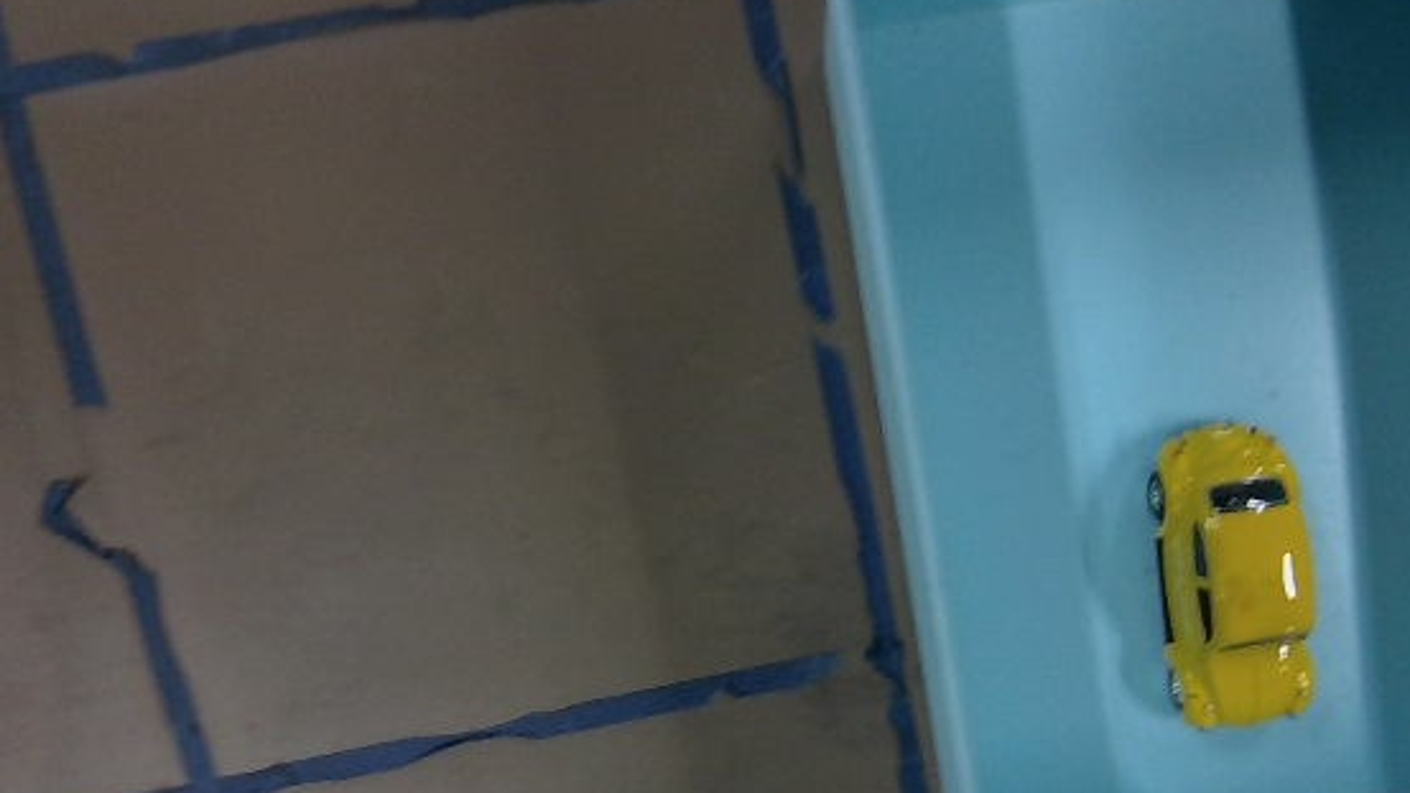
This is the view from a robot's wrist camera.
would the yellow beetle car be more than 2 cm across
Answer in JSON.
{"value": true}

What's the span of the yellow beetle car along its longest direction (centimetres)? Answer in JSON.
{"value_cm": 10.3}

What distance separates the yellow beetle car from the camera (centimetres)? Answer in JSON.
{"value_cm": 38.5}

